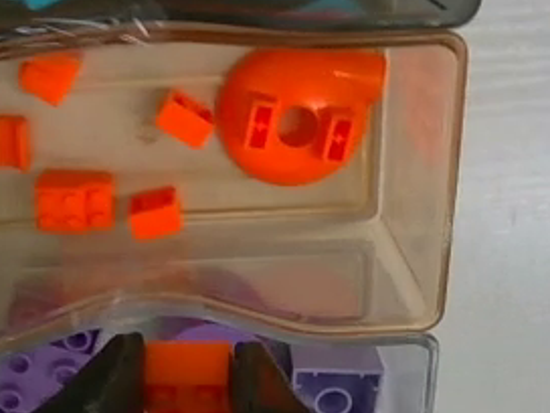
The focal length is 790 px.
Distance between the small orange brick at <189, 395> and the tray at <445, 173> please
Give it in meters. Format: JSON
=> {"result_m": 0.09}
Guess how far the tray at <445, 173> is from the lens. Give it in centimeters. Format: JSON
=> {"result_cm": 20}
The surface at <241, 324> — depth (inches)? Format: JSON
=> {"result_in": 9}
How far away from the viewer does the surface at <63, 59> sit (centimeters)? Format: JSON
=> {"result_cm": 23}
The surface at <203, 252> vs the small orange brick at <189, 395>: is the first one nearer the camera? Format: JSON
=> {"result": false}
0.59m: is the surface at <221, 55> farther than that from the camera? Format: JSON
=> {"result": false}
